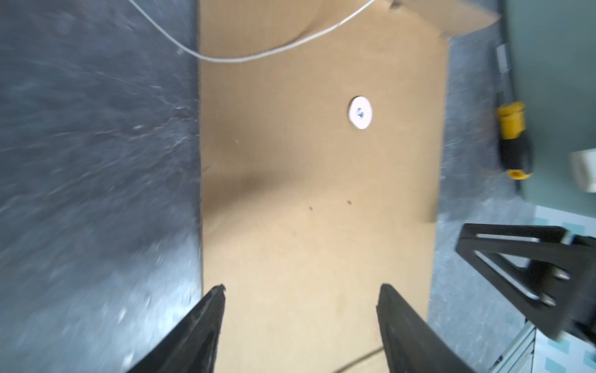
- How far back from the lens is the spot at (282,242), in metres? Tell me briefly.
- Seen from the camera, the spot at (282,242) lies at a depth of 0.148 metres.
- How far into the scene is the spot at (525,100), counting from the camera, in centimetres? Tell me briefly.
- The depth of the spot at (525,100) is 29.5 centimetres.
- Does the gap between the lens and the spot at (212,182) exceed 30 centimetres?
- no
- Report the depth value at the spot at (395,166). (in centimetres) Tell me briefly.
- The spot at (395,166) has a depth from the camera of 19.9 centimetres.
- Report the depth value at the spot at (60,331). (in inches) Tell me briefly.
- The estimated depth of the spot at (60,331) from the camera is 3.8 inches.
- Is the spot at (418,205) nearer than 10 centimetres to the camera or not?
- no
